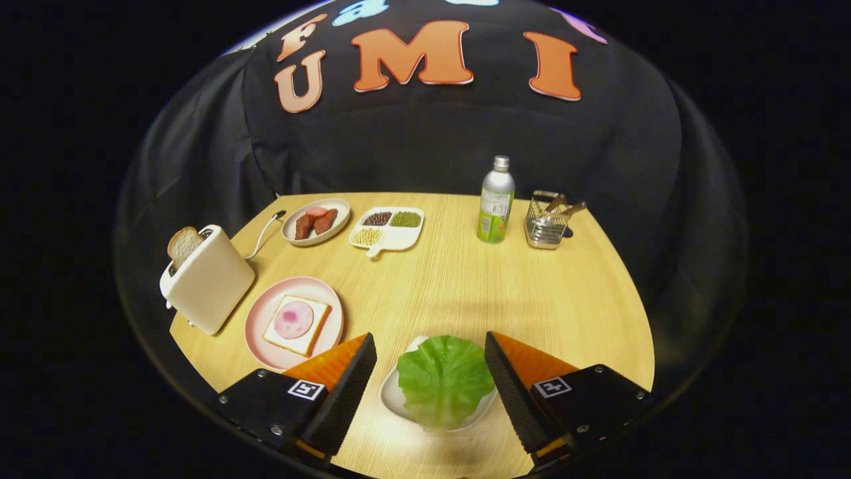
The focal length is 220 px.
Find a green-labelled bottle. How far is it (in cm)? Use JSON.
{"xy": [495, 201], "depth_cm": 36.5}
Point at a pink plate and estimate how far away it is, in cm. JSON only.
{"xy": [260, 317], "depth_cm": 28.8}
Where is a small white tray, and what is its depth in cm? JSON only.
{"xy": [393, 398], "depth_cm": 20.9}
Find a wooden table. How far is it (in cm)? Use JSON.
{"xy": [466, 286], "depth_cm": 36.2}
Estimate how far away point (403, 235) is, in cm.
46.4
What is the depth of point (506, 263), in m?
0.395
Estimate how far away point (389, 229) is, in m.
0.481
